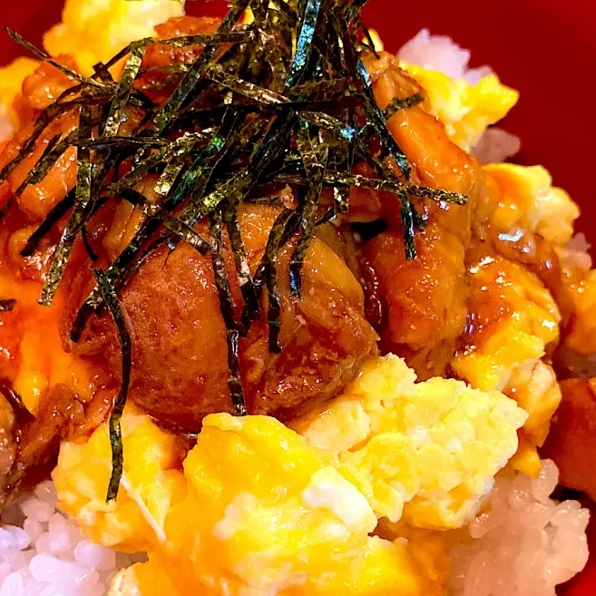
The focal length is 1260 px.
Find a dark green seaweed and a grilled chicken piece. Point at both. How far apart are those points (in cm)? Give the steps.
Dark green seaweed: at (221, 138), depth ≈ 18.0 cm
Grilled chicken piece: at (438, 241), depth ≈ 18.4 cm
Offset in the image plane ≈ 3.5 cm
Depth offset = 18.4 - 18.0 = 0.4 cm
Distance = √(offset in the image plane² + depth offset²) = √(3.5² + 0.4²) = 3.5 cm
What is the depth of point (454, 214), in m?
0.186
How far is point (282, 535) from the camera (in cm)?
16.6
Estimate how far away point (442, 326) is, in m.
0.181
